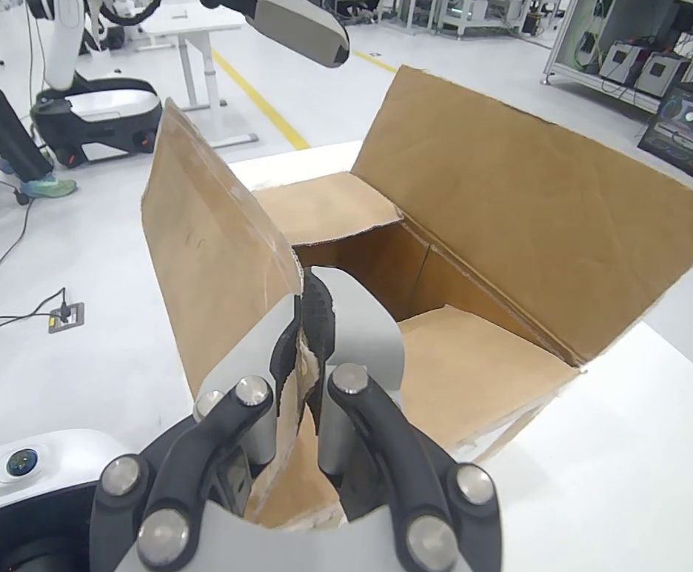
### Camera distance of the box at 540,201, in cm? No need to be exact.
28 centimetres

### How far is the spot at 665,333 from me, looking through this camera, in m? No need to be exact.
1.34 metres

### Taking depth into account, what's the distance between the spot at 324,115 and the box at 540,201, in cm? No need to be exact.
253 centimetres

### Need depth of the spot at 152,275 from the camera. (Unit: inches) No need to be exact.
51 inches

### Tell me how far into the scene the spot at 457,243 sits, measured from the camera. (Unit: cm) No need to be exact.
33 centimetres

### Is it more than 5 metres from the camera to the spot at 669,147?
Nope

